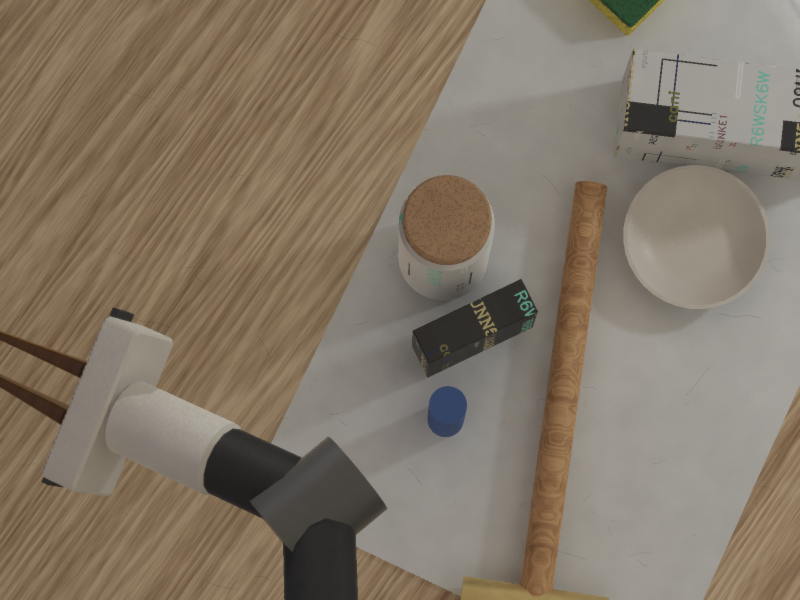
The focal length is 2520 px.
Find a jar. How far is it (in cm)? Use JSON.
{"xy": [445, 237], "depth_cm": 180.5}
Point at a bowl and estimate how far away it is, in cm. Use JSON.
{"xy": [696, 237], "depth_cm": 195.3}
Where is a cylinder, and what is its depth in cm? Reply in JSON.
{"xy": [446, 411], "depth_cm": 185.2}
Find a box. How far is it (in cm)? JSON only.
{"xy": [474, 328], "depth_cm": 186.9}
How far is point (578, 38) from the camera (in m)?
1.99
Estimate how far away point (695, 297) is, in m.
1.94
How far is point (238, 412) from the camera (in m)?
1.93
